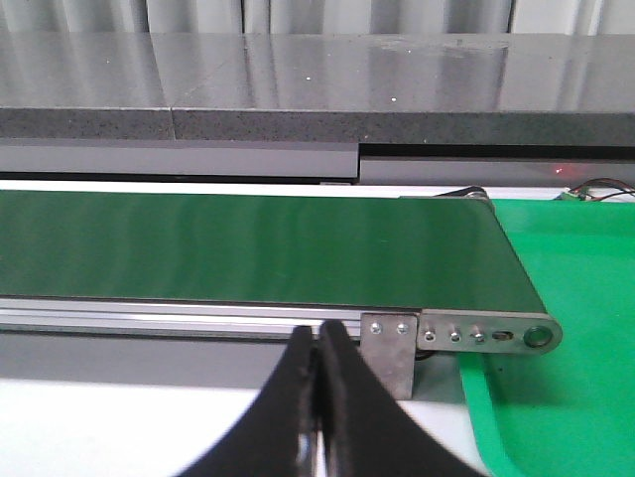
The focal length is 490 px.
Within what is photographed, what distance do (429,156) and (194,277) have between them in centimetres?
38.0

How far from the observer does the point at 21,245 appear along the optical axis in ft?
1.19

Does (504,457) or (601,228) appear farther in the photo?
(601,228)

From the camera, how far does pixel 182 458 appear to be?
0.29 meters

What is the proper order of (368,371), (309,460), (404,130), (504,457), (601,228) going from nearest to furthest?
(309,460) → (368,371) → (504,457) → (601,228) → (404,130)

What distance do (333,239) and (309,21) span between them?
0.84 m

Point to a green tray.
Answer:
(575, 299)

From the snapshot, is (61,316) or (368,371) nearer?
(368,371)

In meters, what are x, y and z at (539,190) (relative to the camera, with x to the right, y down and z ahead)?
(0.274, -0.045, 0.599)

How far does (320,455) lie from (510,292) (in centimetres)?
22.0

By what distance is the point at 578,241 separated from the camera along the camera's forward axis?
485 millimetres

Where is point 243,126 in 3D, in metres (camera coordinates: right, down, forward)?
(-0.084, -0.119, 0.582)

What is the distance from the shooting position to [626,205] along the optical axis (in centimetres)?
49.0

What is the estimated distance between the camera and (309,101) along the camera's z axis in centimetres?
60.3

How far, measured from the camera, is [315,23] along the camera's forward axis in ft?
3.53

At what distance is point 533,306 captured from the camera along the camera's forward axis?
0.29m

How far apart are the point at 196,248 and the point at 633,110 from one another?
1.666ft

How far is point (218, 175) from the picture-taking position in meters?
0.63
